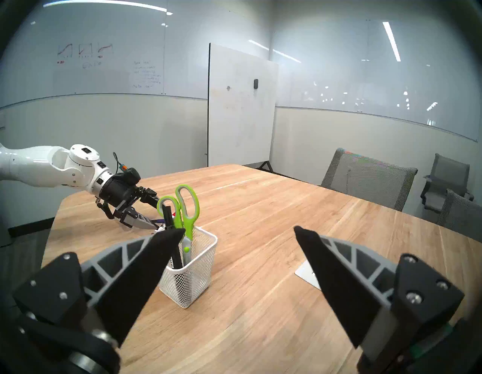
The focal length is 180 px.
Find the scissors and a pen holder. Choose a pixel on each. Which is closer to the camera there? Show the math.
Scissors: pixel (184, 221), depth ≈ 32.3 cm
Pen holder: pixel (183, 285), depth ≈ 25.8 cm
Compare the depths: 25.8 < 32.3
Closer: pen holder
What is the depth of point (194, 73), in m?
2.081
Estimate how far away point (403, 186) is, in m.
0.746
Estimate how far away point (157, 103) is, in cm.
191.5
